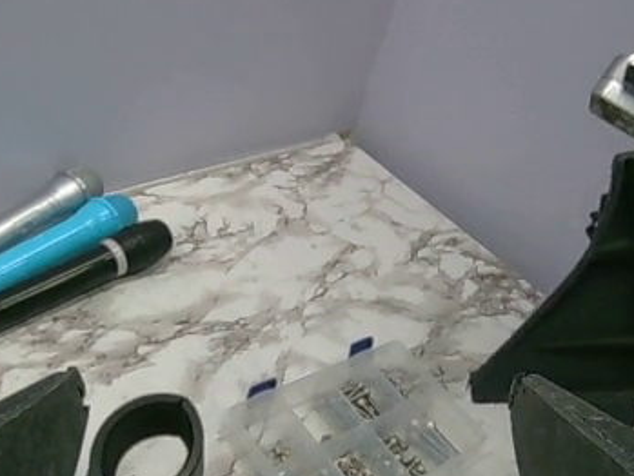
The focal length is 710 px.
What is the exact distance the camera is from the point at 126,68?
2.442 ft

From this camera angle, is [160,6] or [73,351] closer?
[73,351]

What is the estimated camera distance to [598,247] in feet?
0.953

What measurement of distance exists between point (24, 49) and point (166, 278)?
24.7 cm

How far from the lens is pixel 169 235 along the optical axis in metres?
0.732

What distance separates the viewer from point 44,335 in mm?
628

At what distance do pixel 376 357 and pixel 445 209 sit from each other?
1.306ft

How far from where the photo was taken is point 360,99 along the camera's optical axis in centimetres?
106.6

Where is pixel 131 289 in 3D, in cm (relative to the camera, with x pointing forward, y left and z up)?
(70.2, 18.3, -5.2)

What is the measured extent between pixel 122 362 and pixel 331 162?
470mm

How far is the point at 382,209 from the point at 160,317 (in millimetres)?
363

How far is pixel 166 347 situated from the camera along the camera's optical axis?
65.4cm

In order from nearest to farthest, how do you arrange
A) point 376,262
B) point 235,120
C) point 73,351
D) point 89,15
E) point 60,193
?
point 73,351, point 89,15, point 60,193, point 376,262, point 235,120

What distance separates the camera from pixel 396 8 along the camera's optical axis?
0.988m

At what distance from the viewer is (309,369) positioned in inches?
26.86

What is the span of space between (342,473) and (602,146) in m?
0.500

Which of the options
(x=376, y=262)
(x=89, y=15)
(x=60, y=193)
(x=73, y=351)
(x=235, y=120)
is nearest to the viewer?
(x=73, y=351)

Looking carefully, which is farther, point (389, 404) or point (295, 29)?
point (295, 29)

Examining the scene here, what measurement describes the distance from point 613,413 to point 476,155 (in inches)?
27.43

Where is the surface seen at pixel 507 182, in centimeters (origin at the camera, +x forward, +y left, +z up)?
(93.4, -24.9, 7.1)

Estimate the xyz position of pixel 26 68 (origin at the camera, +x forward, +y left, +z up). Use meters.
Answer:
(0.667, 0.266, 0.154)

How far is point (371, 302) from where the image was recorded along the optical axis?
2.575 ft
